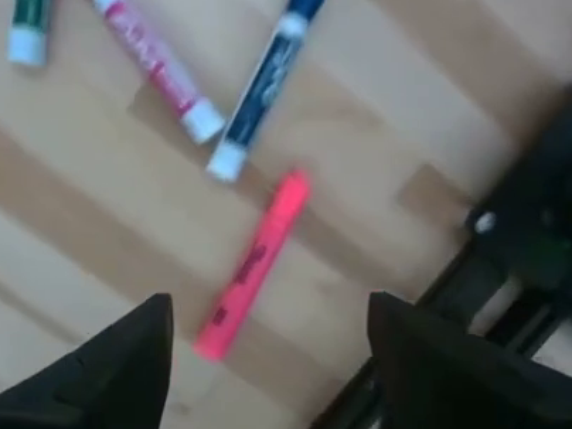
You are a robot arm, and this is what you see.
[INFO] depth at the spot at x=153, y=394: 8.4 cm
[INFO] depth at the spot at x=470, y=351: 7.8 cm
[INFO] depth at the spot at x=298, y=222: 27.8 cm
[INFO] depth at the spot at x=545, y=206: 28.1 cm
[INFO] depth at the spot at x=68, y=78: 23.7 cm
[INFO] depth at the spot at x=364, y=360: 30.3 cm
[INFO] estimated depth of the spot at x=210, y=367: 28.2 cm
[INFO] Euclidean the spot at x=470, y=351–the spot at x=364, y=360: 23.7 cm
